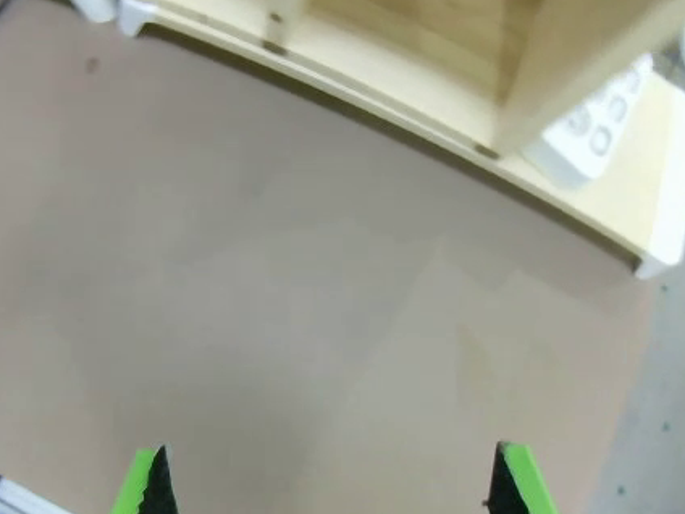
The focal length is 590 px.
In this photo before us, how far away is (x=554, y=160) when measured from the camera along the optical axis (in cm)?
45.8

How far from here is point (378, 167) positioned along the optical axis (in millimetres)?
514

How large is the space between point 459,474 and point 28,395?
0.374 metres

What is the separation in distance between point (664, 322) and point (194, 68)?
159.3 cm

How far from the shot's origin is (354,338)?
484 mm

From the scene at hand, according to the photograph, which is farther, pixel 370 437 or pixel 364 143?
pixel 364 143

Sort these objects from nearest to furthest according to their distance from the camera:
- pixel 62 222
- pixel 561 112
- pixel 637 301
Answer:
1. pixel 561 112
2. pixel 62 222
3. pixel 637 301

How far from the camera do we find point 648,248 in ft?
1.624

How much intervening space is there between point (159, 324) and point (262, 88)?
0.225 m

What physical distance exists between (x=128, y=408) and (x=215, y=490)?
9.8 cm

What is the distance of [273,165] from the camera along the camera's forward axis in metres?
0.497

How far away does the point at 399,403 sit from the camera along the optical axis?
0.482 meters

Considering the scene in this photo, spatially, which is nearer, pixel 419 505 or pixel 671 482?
pixel 419 505

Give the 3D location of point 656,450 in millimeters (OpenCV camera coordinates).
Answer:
(948, 559, 1518)

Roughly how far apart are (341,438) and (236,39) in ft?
1.113

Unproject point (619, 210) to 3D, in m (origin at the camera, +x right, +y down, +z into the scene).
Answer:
(0.253, -0.045, 0.496)

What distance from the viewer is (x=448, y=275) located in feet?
1.672

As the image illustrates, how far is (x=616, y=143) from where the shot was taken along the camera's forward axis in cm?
50.9

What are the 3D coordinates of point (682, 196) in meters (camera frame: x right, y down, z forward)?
(0.338, -0.065, 0.516)

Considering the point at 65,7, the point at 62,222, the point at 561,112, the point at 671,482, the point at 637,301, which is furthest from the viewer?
the point at 671,482

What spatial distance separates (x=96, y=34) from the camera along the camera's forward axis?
488mm

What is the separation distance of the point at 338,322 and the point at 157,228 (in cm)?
16.9

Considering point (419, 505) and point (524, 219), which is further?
point (524, 219)
